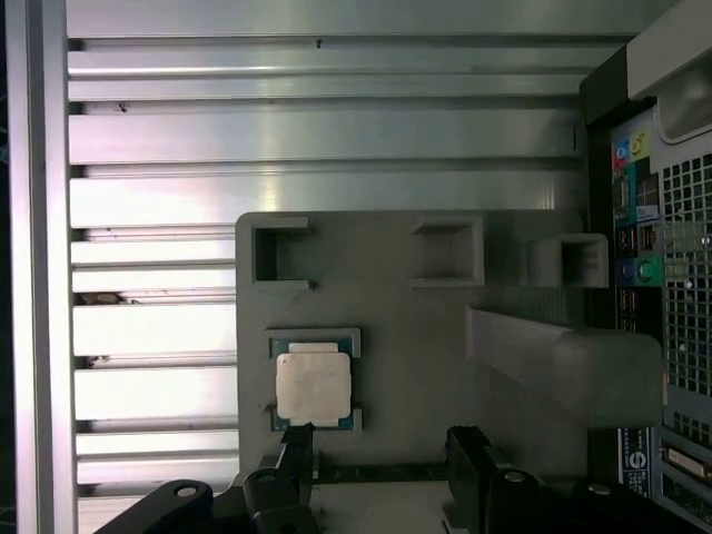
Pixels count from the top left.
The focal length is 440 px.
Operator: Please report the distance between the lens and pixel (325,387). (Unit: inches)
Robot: I'd say 10.0 inches.
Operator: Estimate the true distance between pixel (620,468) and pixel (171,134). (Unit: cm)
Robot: I get 34.2 centimetres.
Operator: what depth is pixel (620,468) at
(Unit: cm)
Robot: 26.3 centimetres or so.
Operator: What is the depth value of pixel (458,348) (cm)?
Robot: Somewhere near 27.1 centimetres.
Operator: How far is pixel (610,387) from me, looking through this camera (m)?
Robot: The depth is 0.133 metres.
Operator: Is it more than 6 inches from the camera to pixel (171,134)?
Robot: Yes
